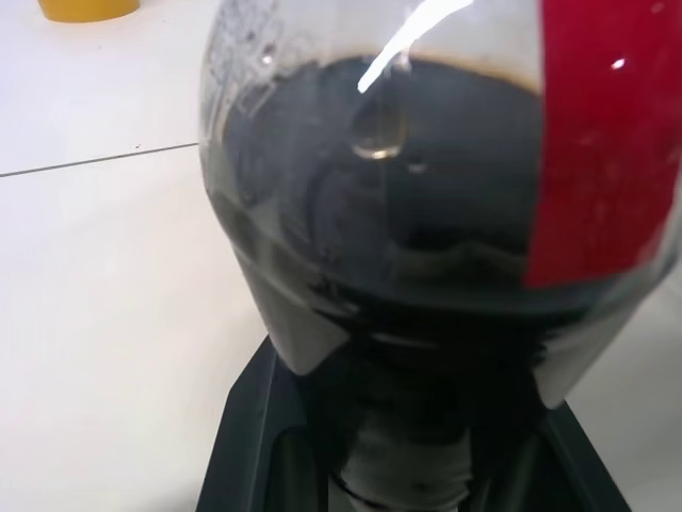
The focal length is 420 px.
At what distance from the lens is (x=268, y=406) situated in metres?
0.062

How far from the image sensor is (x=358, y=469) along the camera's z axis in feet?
0.224

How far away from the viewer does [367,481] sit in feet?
0.228

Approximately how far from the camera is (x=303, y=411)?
0.063 meters

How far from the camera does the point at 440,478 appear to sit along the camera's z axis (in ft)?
0.215

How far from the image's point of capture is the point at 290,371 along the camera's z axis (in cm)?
6.8

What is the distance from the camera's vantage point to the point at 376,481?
6.9cm

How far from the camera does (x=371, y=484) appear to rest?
70mm
